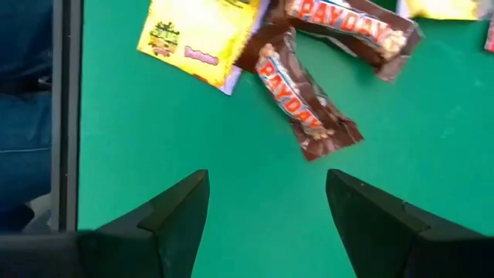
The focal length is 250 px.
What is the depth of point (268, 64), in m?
0.166
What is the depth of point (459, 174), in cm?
18.8
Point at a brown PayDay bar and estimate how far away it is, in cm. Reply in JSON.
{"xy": [326, 131], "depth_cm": 17.3}
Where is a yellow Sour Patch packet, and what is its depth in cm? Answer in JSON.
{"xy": [196, 32], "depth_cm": 17.1}
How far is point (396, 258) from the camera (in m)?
0.065
